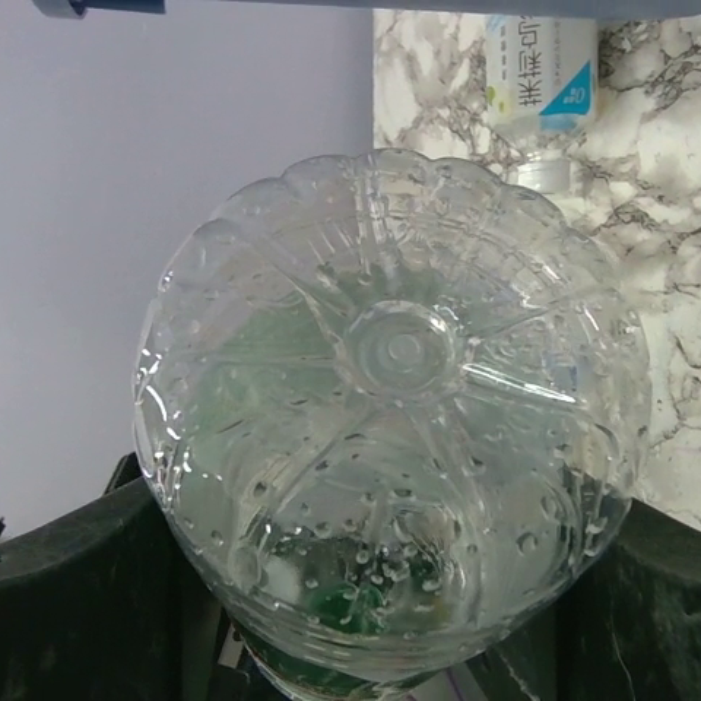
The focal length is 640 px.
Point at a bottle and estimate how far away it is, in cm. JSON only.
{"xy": [539, 47], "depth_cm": 34.0}
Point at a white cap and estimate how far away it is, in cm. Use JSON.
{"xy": [552, 178], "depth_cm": 38.9}
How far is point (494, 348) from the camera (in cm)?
9.4
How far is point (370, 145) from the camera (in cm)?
81.2
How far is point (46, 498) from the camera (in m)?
0.777
